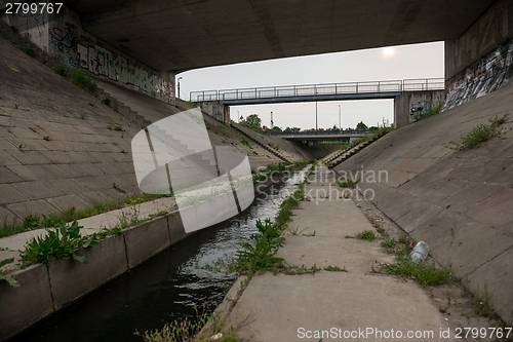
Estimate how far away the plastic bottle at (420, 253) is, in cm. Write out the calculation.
Edges: (419, 241), (419, 262)
True size ~ 28.8 cm
Size in pixels = 262 - 241 = 21 px
Focal length ~ 290 px
Depth = focal length * true size / size in pixels = 290 * 28.8 / 21 = 397.7 cm
